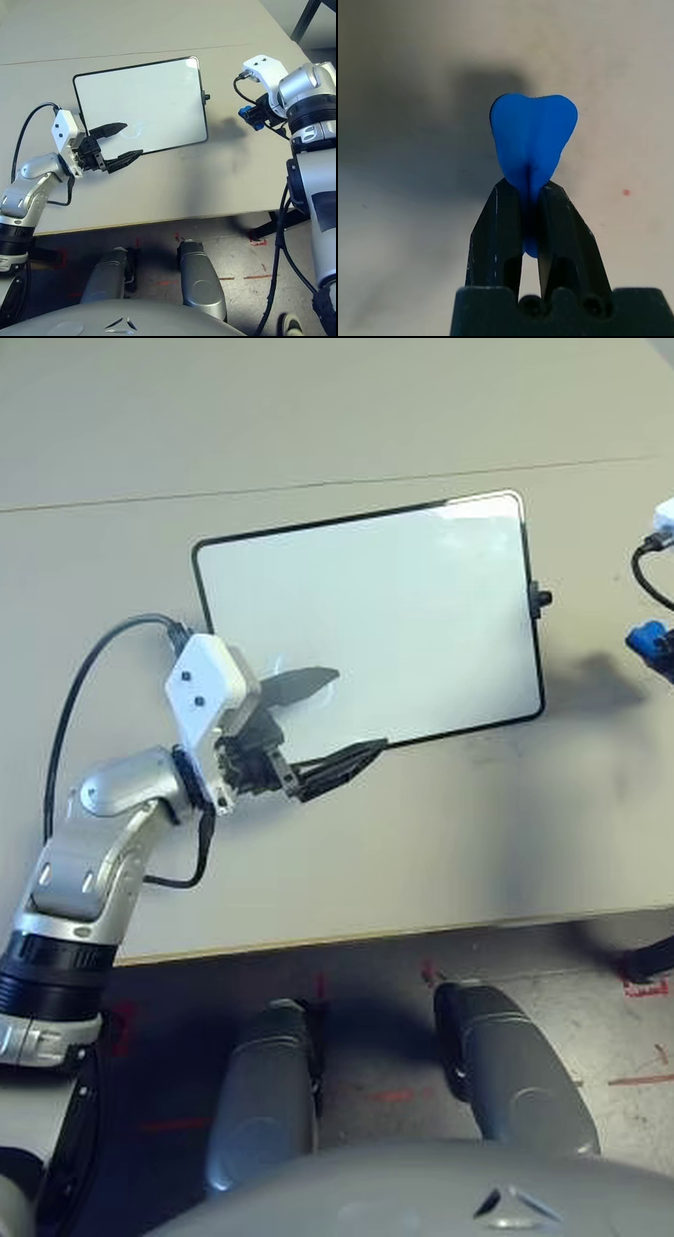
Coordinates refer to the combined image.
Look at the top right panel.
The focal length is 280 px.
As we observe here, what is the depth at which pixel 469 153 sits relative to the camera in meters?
0.154

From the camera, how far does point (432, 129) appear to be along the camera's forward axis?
151 mm

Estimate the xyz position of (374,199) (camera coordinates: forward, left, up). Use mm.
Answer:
(157, 75, -18)

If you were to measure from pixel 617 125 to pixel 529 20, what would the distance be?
0.242 feet

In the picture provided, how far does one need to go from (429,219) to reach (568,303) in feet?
0.376

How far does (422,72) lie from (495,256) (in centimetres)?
10.8

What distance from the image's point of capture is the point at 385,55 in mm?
138

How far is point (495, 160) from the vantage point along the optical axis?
154mm

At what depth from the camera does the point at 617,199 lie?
163 mm

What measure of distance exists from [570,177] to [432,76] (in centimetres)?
9.5

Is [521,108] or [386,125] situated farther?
[386,125]

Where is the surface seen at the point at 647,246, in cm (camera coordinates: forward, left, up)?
(16.8, -8.7, -4.8)

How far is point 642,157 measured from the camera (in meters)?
0.159

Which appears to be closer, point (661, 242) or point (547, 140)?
point (547, 140)

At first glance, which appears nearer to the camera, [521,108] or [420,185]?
[521,108]

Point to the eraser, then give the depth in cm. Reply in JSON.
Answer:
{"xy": [532, 144], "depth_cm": 10.5}

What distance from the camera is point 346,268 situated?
0.535 ft

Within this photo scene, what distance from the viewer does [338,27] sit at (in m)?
0.134
